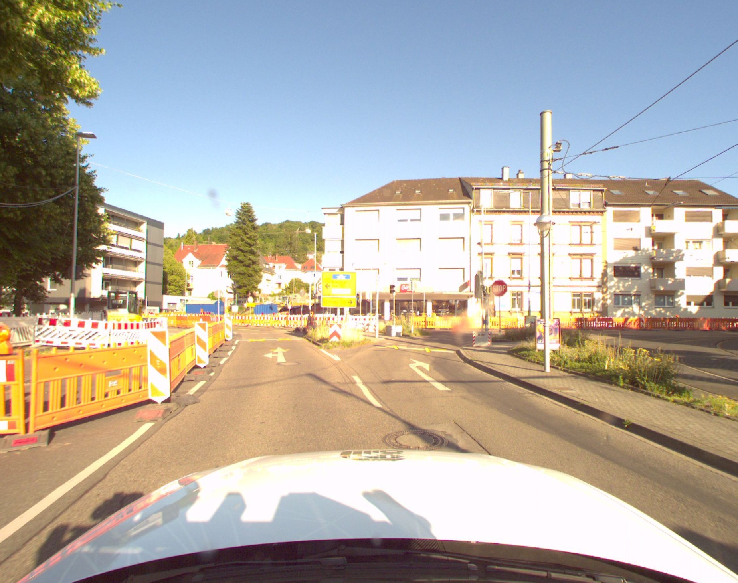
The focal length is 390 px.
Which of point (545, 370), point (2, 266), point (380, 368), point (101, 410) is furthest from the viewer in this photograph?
point (2, 266)

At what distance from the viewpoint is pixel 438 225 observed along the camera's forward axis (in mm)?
38631

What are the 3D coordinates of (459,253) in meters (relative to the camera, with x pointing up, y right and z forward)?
(3.68, 8.87, 38.12)

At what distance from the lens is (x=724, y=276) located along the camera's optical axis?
38.0m

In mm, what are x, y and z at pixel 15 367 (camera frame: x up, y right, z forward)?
(-909, -4265, 4608)

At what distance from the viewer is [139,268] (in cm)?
5228

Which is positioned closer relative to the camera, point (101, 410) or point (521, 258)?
point (101, 410)

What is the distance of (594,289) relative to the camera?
124 ft

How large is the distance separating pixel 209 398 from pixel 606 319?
33154 mm

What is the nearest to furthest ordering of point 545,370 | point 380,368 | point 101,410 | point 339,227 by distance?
point 101,410 < point 545,370 < point 380,368 < point 339,227

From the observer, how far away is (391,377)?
9.18 meters

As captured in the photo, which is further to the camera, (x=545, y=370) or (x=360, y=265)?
(x=360, y=265)

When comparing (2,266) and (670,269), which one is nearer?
(2,266)

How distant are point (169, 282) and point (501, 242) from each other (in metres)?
59.5

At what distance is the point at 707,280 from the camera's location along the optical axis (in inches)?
1496

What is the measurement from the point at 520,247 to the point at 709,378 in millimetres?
29667

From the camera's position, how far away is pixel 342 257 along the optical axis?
40.5 metres

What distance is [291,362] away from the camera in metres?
11.9

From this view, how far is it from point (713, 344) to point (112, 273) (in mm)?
56425

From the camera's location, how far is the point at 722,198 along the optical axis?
39.3 m

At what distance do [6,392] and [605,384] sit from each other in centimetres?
1182

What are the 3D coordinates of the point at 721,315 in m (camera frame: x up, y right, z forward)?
(-2.28, 34.20, 37.80)

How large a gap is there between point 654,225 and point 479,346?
34688 mm
